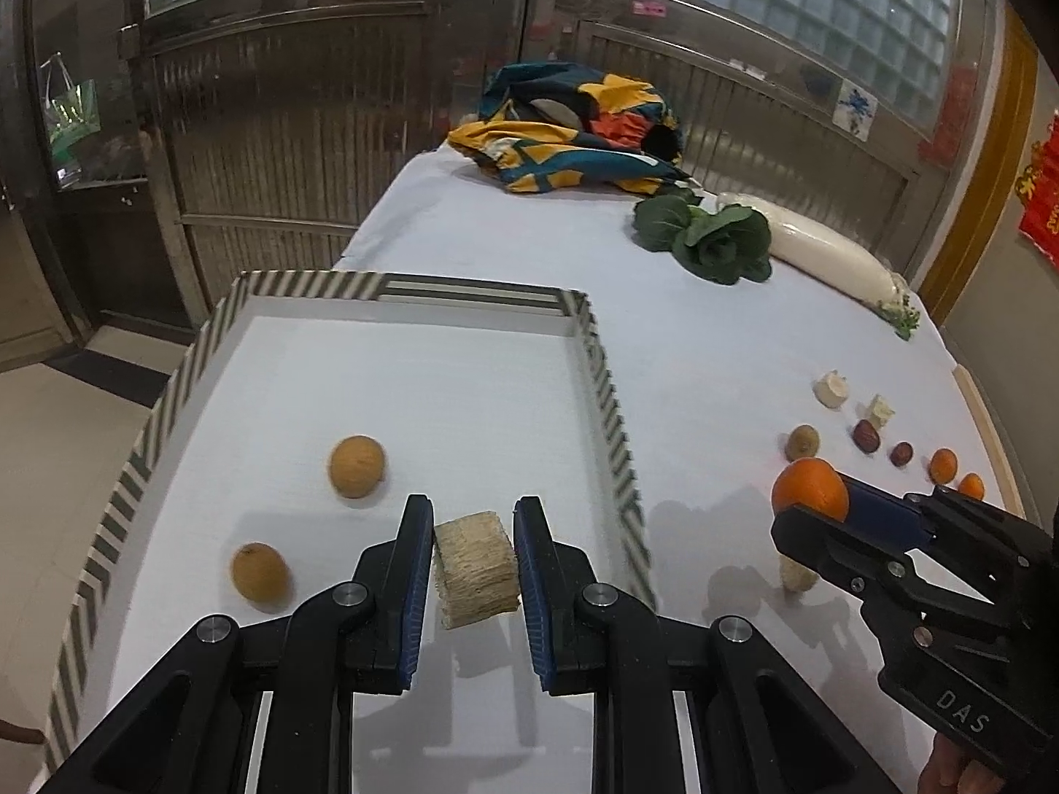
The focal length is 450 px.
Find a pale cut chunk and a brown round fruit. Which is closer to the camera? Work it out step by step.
Pale cut chunk: pixel (478, 585), depth ~ 10.9 cm
Brown round fruit: pixel (357, 463), depth ~ 18.9 cm
Compare the depths: 10.9 < 18.9
Closer to the camera: pale cut chunk
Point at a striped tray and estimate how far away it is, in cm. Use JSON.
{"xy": [551, 311], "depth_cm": 27.2}
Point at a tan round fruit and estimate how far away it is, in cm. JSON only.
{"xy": [259, 574], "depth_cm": 15.0}
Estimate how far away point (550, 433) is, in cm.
23.8
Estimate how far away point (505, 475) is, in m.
0.218
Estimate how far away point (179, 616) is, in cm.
15.0
